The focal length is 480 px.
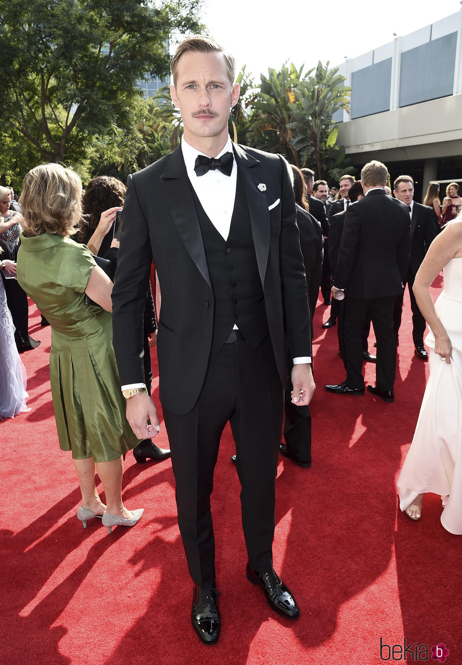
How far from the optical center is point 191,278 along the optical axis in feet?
5.57

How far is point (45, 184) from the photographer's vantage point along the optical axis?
7.66 ft

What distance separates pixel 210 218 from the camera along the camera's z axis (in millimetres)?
1707

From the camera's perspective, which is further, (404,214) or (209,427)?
(404,214)

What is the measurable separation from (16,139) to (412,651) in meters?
19.8

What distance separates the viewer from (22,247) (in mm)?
2428

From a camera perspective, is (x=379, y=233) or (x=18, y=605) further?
(x=379, y=233)

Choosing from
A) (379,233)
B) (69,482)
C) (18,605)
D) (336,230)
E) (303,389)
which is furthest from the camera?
(336,230)

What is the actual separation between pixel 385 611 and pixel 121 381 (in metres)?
1.59

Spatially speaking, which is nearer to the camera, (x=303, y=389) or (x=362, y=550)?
(x=303, y=389)

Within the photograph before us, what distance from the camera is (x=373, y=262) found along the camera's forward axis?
4320 millimetres

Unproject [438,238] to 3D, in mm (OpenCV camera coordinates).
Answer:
(1097, -499, 2521)

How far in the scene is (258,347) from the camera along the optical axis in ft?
6.04

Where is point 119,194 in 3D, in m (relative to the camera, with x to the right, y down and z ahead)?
(-0.75, -0.94, 3.24)

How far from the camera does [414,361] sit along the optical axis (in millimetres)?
5562

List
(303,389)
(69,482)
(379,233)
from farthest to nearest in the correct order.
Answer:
(379,233), (69,482), (303,389)

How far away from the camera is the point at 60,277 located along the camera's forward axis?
231 cm

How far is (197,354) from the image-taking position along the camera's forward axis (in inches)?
69.5

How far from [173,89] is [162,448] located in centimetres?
275

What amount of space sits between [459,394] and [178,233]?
1807 mm

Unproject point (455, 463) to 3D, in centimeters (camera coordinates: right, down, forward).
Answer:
(122, 71, 260)

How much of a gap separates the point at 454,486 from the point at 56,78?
16.5 meters

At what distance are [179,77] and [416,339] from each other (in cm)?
478
